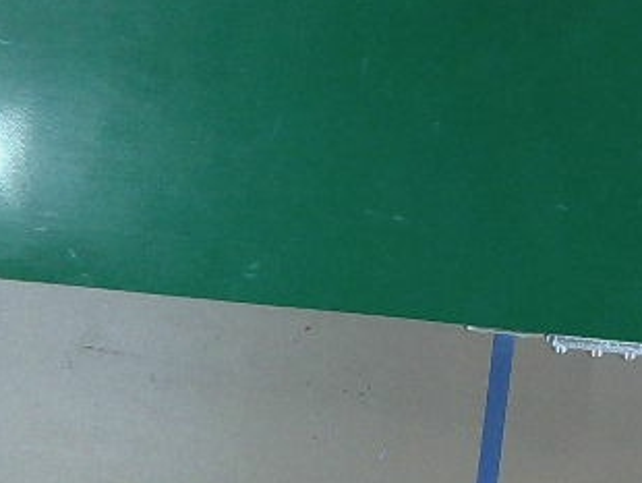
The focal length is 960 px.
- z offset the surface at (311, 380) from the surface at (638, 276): 90 mm
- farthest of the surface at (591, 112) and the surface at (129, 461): the surface at (129, 461)
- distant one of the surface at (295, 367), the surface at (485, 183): the surface at (295, 367)
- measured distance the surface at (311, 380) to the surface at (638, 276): 165 mm
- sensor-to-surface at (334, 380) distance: 454 mm
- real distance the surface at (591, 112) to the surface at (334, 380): 178 mm
